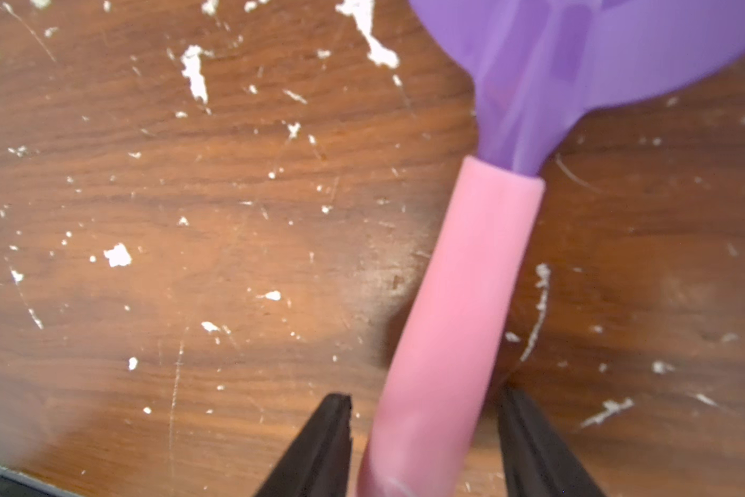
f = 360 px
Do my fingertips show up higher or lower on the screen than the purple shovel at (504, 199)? The fingertips are lower in the photo.
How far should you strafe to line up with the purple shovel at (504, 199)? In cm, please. Should be 1.4cm to the right.
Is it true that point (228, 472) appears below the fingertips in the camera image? Yes.
